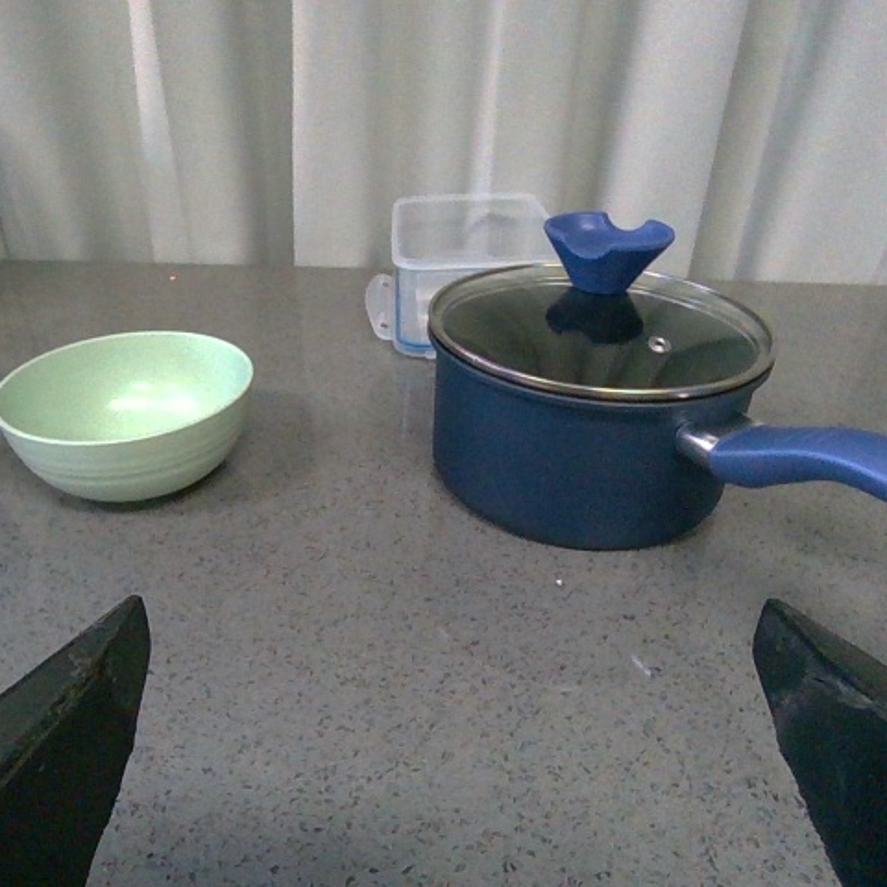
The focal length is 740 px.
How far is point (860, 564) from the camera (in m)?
0.339
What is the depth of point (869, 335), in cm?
58.8
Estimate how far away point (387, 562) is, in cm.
34.1
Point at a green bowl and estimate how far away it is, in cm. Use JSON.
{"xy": [124, 416], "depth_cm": 43.3}
